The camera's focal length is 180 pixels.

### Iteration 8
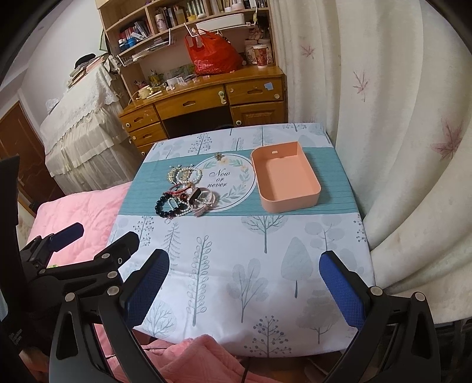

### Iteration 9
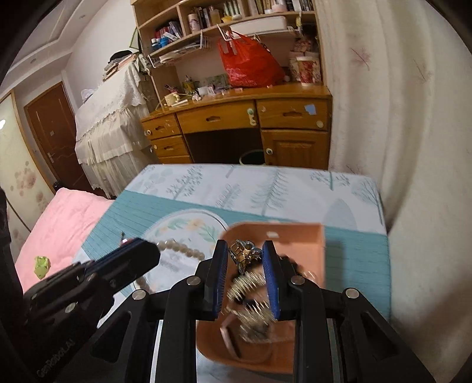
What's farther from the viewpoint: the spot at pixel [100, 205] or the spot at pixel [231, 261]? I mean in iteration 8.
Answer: The spot at pixel [100, 205]
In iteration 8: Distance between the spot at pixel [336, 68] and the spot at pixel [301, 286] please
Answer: Roughly 0.587 metres
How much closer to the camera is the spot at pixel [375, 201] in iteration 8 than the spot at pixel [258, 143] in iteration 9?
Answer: 0.823 metres
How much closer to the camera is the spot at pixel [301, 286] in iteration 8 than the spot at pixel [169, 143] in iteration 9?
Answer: 0.835 metres
